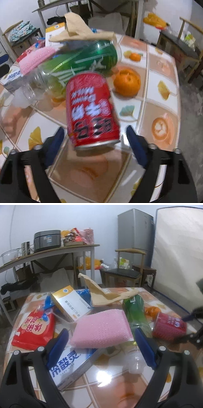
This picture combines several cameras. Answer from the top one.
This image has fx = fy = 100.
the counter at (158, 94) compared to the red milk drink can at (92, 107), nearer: The red milk drink can
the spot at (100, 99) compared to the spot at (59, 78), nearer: The spot at (100, 99)
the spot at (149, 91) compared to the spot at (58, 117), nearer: The spot at (58, 117)
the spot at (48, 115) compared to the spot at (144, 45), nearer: The spot at (48, 115)
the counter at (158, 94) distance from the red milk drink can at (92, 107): 15.8 cm
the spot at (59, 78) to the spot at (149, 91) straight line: 17.4 cm
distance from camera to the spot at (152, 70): 22.0 cm
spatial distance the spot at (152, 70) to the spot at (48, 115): 26.8 cm
